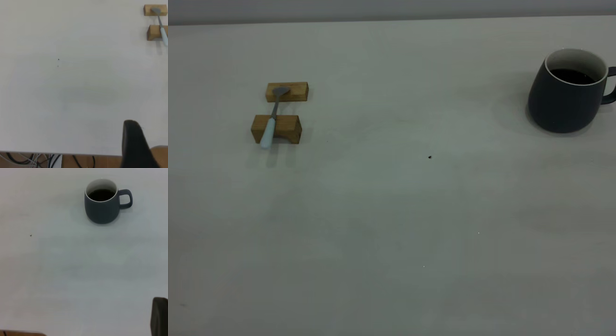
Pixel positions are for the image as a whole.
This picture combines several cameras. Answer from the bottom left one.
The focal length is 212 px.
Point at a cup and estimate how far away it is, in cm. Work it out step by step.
Pixel: (101, 208)
Edge pixels: (91, 182), (117, 215)
Size in pixels = sqrt((117 - 91)**2 + (215 - 182)**2) = 42 px
Physical size ~ 11.0 cm
Depth = focal length * physical size / size in pixels = 212 * 11.0 / 42 = 55.5 cm
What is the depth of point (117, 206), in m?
0.552
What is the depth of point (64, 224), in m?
0.585
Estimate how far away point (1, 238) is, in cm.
57.1
